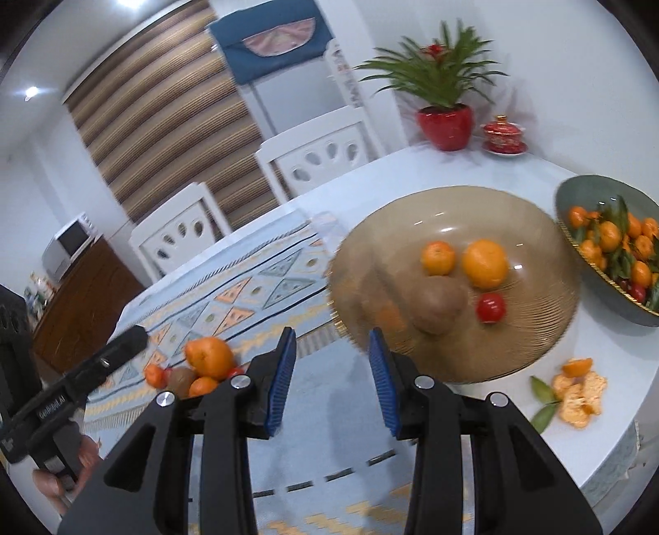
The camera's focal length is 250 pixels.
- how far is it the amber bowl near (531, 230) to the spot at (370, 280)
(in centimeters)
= 21.6
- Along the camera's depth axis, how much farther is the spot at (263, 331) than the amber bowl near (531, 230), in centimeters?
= 10.1
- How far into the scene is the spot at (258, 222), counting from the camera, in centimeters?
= 63.9
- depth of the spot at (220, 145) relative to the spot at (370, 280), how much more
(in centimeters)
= 119.8
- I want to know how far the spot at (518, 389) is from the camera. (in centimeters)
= 16.9
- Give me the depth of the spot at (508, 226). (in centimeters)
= 26.3
